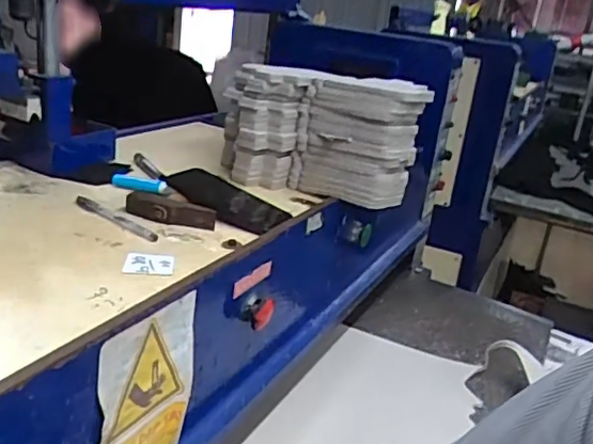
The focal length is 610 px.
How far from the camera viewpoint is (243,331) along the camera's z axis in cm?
73.1

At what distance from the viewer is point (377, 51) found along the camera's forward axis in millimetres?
1174

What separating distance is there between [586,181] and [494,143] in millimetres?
645

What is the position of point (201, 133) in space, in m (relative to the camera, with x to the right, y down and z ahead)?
(-0.184, -0.171, 1.180)

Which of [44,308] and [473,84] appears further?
[473,84]

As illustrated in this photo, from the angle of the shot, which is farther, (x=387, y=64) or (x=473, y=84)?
(x=473, y=84)

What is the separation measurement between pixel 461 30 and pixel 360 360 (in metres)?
1.828

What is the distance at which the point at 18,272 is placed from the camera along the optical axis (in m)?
0.571

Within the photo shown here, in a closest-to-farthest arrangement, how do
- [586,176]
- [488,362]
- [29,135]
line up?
[29,135] < [488,362] < [586,176]

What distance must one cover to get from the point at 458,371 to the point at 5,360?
2.613ft

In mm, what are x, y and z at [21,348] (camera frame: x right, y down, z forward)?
(-207, 95, 458)

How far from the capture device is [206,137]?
3.796 feet

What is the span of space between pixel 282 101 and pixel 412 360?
511 mm

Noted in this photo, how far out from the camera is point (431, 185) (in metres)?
1.417

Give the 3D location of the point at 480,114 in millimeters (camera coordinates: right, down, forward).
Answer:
(594, -347, 1969)

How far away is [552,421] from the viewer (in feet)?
1.160

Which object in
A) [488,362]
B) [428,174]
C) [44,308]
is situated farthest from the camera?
[428,174]

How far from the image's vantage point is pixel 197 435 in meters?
0.658

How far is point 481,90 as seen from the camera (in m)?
1.955

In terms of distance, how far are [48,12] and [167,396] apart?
51.0 centimetres

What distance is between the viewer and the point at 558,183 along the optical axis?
7.749 feet

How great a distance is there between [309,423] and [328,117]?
0.439 metres

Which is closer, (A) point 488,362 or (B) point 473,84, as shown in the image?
(A) point 488,362
